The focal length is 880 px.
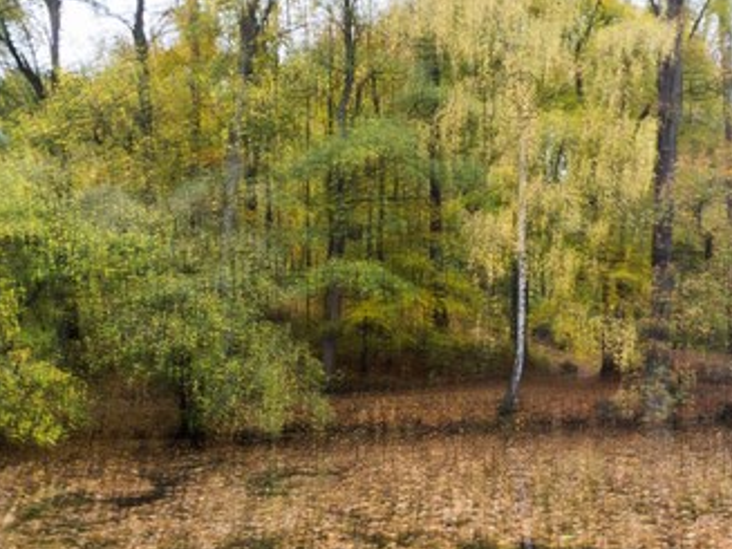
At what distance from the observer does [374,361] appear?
25840 mm

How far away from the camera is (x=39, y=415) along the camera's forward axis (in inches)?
663

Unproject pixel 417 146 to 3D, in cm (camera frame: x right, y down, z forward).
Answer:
(131, -315, 2208)

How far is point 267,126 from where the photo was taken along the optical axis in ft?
75.5

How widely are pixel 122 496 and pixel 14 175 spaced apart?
6.94 meters

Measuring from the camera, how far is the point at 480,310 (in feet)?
78.0

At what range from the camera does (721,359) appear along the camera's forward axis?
20.4 m

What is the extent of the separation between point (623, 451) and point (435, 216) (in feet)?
30.9

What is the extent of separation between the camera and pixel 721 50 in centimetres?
2597

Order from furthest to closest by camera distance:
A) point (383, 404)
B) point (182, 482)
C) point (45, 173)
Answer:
1. point (383, 404)
2. point (45, 173)
3. point (182, 482)

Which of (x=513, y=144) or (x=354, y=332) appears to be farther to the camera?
(x=354, y=332)

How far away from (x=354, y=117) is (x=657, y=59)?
28.8 ft

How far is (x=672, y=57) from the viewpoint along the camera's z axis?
20.3 meters

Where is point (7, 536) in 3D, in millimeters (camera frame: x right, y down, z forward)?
(-4664, 3442, 11805)

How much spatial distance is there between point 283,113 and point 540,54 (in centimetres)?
702

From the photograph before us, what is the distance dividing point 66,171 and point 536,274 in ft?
33.7

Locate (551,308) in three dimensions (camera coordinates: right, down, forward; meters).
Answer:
(4.43, 0.80, 20.61)

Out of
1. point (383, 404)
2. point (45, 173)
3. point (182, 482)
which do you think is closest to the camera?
point (182, 482)

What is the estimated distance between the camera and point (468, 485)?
47.3 ft

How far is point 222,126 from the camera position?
23419mm

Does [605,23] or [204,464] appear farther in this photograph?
[605,23]

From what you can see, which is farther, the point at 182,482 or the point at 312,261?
the point at 312,261

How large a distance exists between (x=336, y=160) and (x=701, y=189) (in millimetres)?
8712
